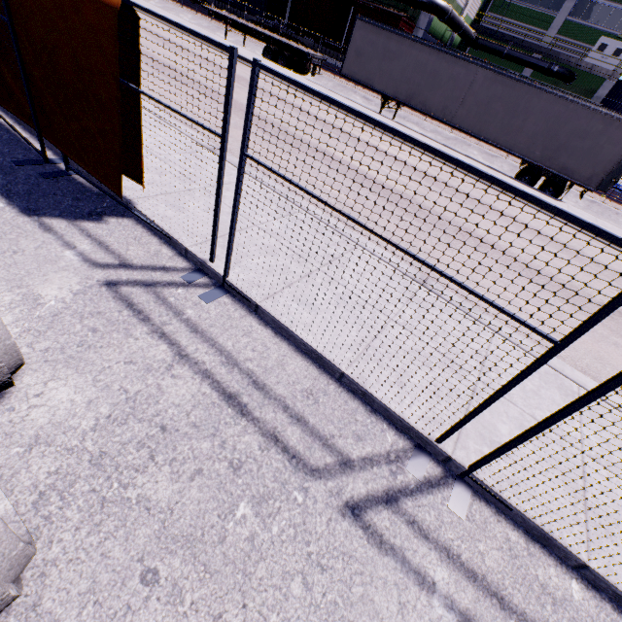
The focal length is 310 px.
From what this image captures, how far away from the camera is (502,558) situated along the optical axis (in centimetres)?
252

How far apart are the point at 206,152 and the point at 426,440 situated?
254 inches

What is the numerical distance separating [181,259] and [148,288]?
657mm

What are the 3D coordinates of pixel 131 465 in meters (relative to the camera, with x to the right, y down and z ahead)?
(-1.28, 1.10, 2.23)

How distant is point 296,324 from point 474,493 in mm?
2355

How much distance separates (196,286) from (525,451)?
399cm

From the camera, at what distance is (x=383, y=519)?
246 cm

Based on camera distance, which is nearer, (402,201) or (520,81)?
(402,201)

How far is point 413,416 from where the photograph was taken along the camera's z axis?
122 inches

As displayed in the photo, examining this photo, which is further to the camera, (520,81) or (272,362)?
(520,81)

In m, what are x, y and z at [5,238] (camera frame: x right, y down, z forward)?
(-3.31, -0.78, 3.37)

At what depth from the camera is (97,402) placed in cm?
246

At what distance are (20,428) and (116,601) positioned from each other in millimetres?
1320

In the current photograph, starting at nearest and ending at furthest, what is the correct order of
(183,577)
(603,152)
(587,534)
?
(183,577) → (587,534) → (603,152)

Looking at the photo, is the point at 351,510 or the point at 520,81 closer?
the point at 351,510

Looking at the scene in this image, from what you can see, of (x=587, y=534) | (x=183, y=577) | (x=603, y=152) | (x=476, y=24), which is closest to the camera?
(x=183, y=577)

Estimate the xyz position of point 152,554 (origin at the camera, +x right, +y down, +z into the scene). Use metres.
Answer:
(-0.98, 1.51, 1.92)

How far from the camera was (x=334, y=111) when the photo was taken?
50.6 feet

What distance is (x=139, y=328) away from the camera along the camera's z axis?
3.05m

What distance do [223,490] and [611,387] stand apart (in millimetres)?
2663

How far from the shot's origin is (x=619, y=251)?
465 inches

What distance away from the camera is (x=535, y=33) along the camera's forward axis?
1373 inches

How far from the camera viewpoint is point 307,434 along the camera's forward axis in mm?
2779
